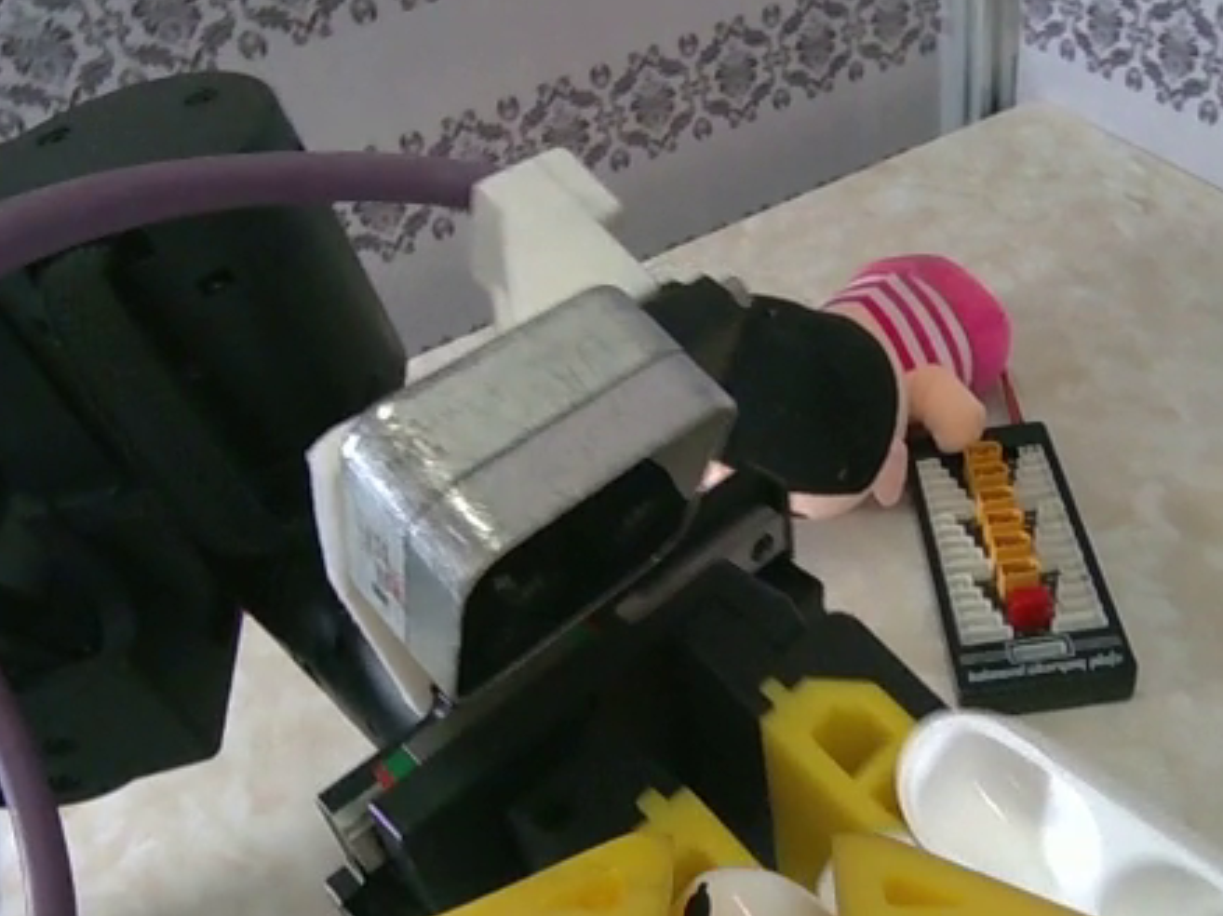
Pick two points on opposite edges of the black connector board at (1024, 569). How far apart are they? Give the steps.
Physical span ~ 6.7 cm
Edge pixels: (936, 590), (1094, 554)
Apparent span = sqrt((1094 - 936)**2 + (590 - 554)**2) = 162 px
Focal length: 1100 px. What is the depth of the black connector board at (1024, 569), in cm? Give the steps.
Depth = focal length * physical span / apparent span = 1100 * 6.7 / 162 = 45.5 cm
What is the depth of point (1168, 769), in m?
0.397
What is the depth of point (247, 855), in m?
0.420
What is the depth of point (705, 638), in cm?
17.7
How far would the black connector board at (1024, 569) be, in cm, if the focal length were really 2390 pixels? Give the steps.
Depth = focal length * physical span / apparent span = 2390 * 6.7 / 162 = 98.8 cm
